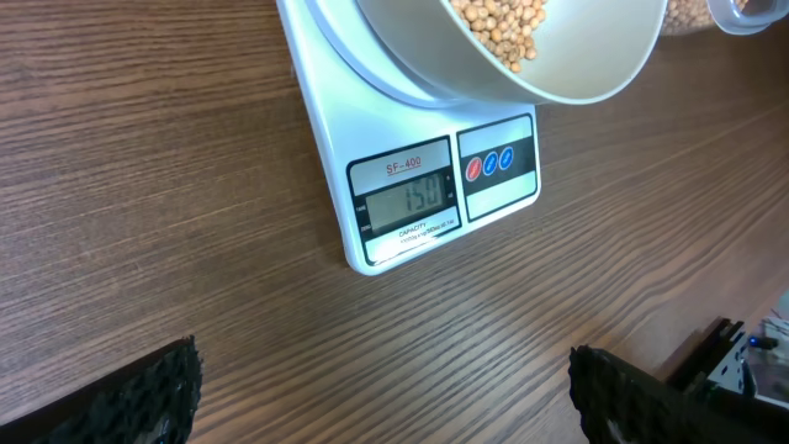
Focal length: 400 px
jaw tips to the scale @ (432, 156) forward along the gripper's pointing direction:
0.142 m
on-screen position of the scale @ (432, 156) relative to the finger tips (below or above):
above
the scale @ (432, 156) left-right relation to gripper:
right
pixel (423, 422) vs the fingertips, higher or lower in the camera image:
lower
